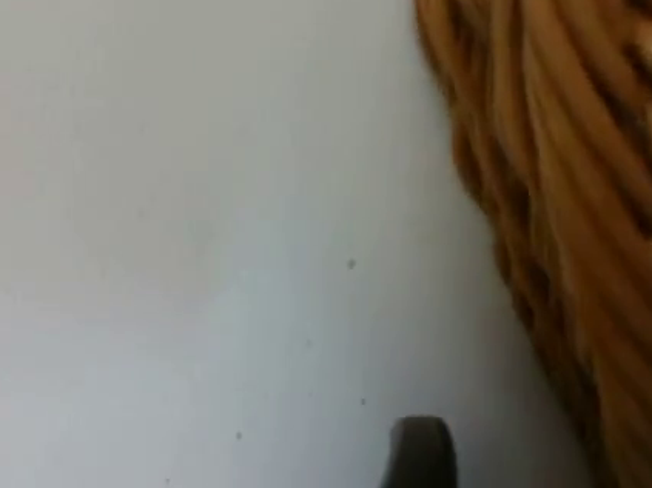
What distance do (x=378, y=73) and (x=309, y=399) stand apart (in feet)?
0.182

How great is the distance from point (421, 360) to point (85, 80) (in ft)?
0.253

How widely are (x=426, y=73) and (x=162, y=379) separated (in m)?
0.064

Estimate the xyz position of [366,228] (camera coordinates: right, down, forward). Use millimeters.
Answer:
(7, -3, 159)

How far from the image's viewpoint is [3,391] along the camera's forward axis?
135 mm

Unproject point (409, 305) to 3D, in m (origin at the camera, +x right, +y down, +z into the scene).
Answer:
(0.015, 0.011, 0.165)

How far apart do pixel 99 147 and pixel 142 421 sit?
4.3cm

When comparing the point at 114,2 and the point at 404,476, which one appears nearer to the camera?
the point at 404,476

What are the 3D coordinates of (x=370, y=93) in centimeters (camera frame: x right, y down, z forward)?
(0.7, -2.5, 15.2)

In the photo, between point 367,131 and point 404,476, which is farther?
point 367,131

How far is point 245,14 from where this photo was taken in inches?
5.51

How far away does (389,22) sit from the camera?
148mm

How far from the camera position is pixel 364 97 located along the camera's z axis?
0.152 metres

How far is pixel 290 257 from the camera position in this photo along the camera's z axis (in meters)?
0.151

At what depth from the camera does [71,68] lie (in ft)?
0.418

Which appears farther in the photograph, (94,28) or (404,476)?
(94,28)

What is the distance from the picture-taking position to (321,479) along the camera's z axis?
0.166m

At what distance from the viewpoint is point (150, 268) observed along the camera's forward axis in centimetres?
14.0

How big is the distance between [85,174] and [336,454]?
0.067 meters

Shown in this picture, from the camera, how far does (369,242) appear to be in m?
0.160

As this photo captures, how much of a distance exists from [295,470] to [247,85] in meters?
0.066
